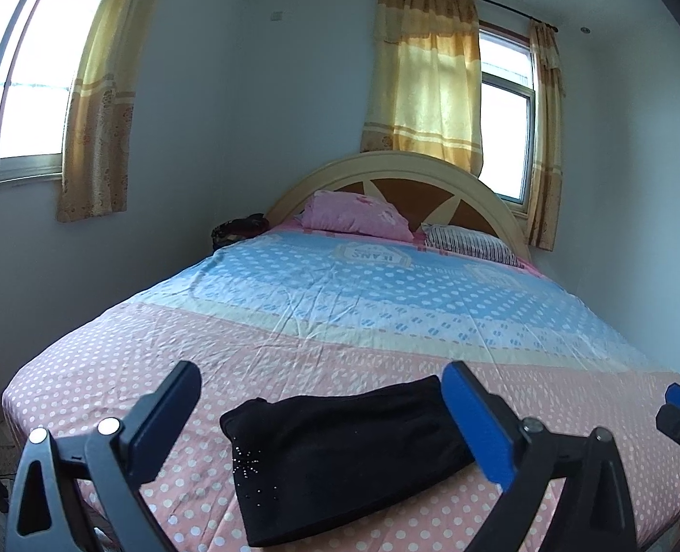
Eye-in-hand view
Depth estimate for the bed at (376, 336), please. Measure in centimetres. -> 57.2 cm from the camera.
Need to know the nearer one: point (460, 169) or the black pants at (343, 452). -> It's the black pants at (343, 452).
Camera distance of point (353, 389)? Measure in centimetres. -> Depth: 41.5 cm.
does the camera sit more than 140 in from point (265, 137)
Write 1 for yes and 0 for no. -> 0
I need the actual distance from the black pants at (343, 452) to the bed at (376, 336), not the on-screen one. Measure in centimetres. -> About 32.7 cm.
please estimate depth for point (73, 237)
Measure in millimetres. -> Looks like 858 mm.
